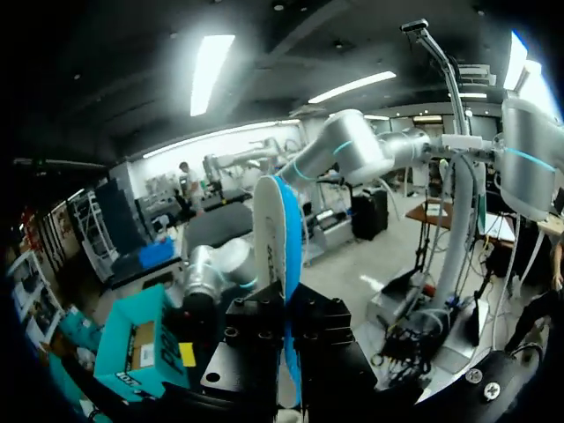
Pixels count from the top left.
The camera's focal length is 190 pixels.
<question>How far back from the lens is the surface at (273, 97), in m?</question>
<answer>3.882</answer>
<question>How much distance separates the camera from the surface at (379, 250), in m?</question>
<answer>1.938</answer>
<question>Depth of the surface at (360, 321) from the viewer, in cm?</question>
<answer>109.1</answer>
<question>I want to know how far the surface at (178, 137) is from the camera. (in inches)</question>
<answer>150.7</answer>
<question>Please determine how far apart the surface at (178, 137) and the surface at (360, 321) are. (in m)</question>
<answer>5.067</answer>
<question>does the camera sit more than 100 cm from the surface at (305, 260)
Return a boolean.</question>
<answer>true</answer>
